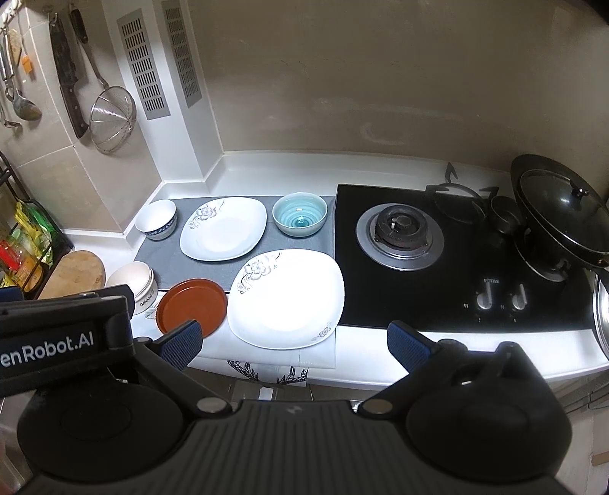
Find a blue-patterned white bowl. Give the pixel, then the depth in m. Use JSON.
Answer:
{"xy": [156, 219], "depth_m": 0.682}

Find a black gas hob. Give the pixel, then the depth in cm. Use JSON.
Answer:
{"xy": [404, 236], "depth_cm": 56.4}

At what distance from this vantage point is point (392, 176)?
0.75 m

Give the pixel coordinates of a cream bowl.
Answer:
[135, 282]

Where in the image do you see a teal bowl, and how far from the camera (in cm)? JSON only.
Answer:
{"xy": [300, 213], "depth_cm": 66.5}

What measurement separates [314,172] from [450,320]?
0.55 metres

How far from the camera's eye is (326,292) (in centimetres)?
51.4

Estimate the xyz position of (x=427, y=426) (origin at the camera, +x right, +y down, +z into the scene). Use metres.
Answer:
(0.029, 0.036, 0.047)

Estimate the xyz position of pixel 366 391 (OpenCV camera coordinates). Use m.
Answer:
(0.131, 0.230, 0.433)

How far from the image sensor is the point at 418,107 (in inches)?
24.08

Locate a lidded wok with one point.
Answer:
(560, 213)

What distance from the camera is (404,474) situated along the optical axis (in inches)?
1.41

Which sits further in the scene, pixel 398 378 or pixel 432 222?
pixel 432 222

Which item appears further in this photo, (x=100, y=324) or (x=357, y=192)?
(x=357, y=192)

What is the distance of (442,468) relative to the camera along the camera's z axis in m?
0.04

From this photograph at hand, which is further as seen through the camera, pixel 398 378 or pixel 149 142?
pixel 149 142

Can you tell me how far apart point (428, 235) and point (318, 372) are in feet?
1.25

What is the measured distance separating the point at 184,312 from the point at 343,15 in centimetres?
74.9

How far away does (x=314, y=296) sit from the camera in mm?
519

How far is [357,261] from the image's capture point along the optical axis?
577 millimetres

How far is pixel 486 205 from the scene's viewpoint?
62.5 cm

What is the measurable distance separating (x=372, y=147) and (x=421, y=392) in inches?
30.99

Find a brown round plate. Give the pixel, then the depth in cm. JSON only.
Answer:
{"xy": [190, 307], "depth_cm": 53.9}
